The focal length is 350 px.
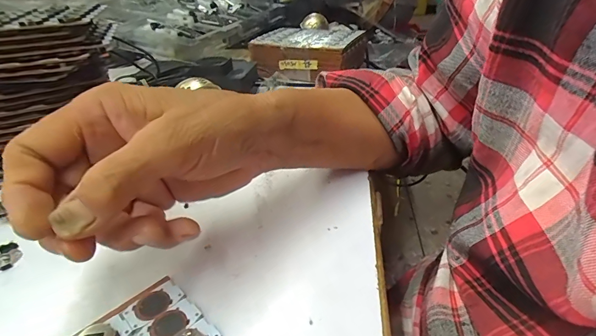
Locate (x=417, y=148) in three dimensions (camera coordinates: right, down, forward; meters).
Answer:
(0.098, -0.015, 0.284)

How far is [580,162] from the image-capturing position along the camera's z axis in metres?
0.174

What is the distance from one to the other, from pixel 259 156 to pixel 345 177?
0.107 m

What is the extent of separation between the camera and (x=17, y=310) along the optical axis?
262mm

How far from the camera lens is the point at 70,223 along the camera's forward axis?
0.155 metres

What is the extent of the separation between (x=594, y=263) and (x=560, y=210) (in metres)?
0.057

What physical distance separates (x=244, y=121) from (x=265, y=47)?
1.200 feet

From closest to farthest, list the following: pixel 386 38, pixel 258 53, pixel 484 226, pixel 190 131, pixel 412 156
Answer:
pixel 190 131 < pixel 484 226 < pixel 412 156 < pixel 258 53 < pixel 386 38

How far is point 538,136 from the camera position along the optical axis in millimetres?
200

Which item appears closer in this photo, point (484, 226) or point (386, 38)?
point (484, 226)

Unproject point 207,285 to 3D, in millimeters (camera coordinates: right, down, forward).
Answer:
(-54, 69, 206)

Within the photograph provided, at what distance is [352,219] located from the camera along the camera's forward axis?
0.823 feet

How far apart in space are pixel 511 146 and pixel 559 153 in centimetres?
4.2

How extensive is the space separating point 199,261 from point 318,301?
0.081 m

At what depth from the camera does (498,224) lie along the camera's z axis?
210 millimetres

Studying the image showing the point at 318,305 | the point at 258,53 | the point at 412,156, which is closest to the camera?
the point at 318,305

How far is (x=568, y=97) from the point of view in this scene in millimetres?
176

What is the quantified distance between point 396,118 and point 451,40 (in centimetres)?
7.8

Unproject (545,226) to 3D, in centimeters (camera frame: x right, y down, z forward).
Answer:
(13.2, 3.1, 18.6)

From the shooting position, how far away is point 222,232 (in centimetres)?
24.2

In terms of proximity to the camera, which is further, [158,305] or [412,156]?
[412,156]

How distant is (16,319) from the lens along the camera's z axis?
0.862ft

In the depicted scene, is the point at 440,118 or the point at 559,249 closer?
the point at 559,249
